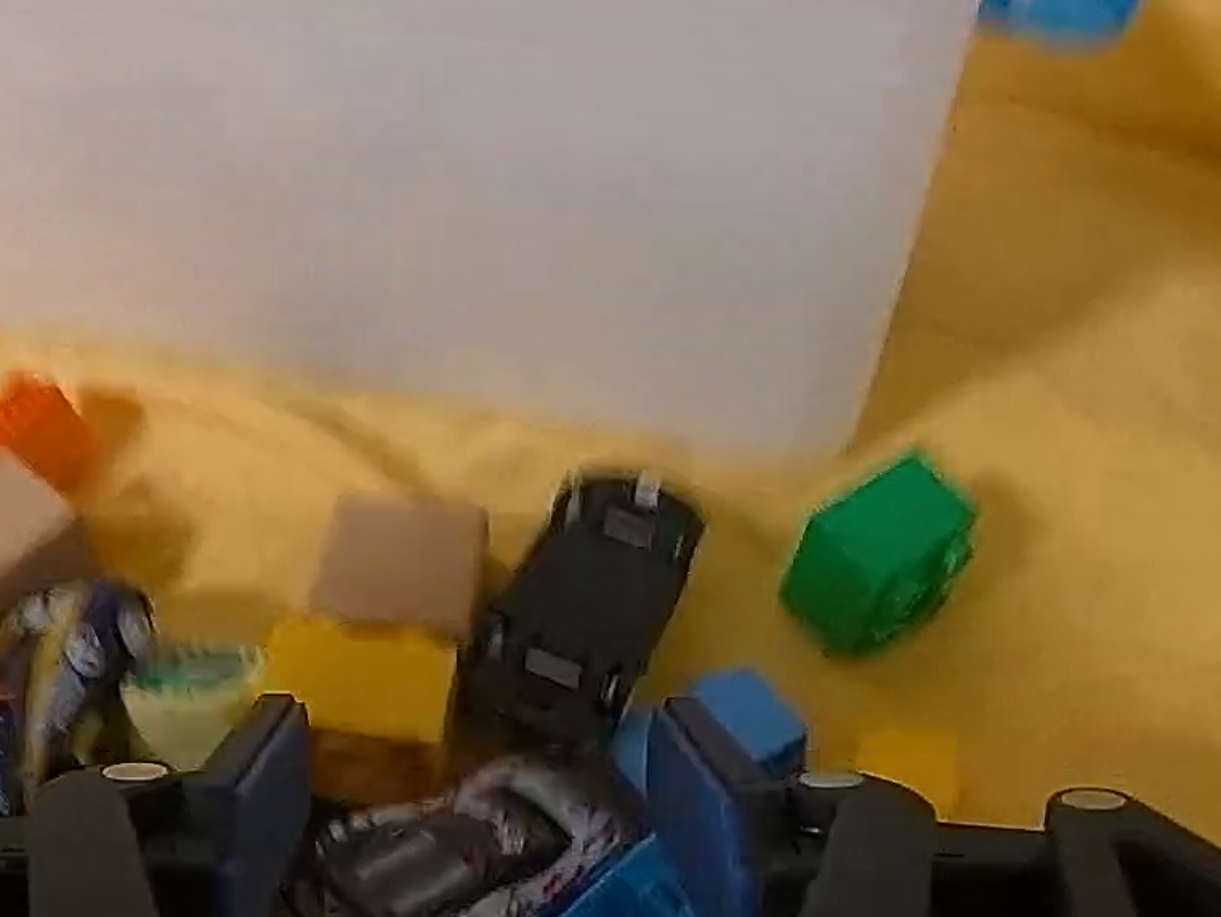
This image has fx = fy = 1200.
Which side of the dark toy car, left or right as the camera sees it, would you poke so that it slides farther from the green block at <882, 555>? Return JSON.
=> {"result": "right"}
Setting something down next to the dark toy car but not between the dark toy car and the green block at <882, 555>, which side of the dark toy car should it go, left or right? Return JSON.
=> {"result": "left"}
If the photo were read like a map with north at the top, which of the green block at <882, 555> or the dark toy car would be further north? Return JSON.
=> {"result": "the green block"}
